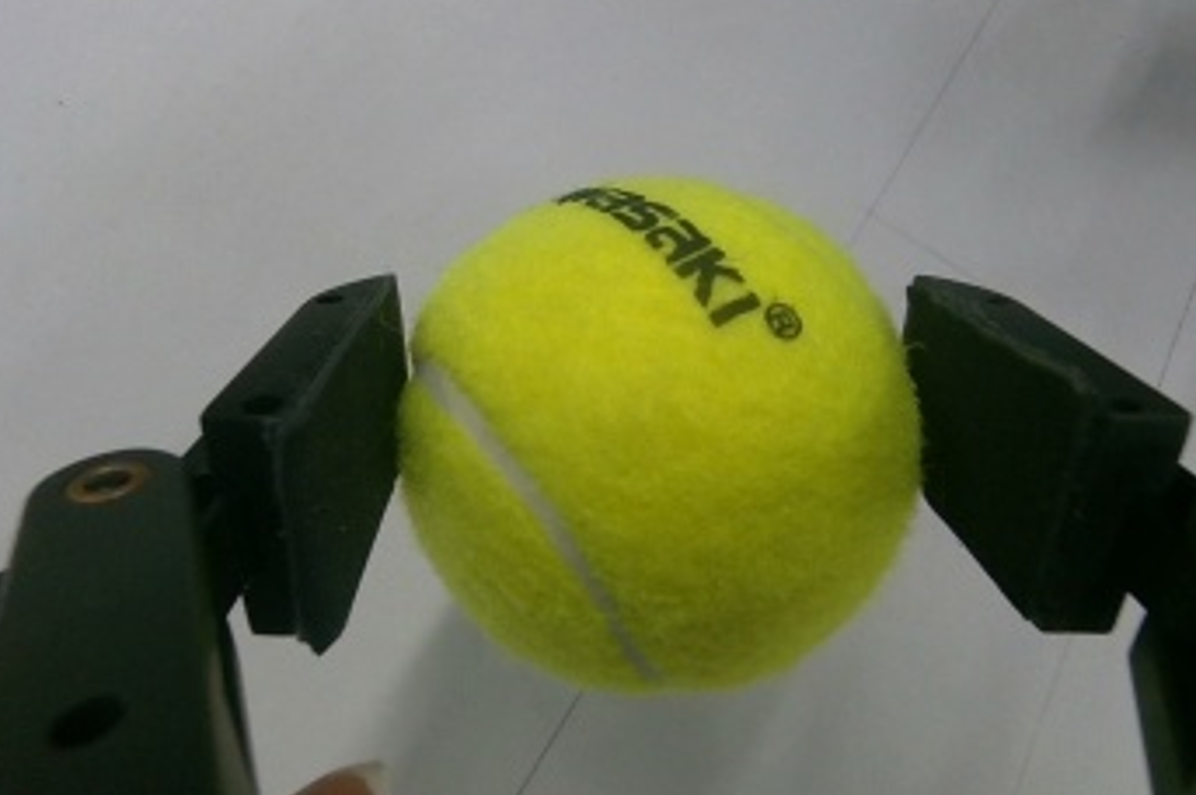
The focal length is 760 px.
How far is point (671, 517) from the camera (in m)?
0.07
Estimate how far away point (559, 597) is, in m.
0.07
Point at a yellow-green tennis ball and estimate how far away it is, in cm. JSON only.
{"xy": [660, 434], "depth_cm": 6.6}
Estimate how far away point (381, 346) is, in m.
0.10
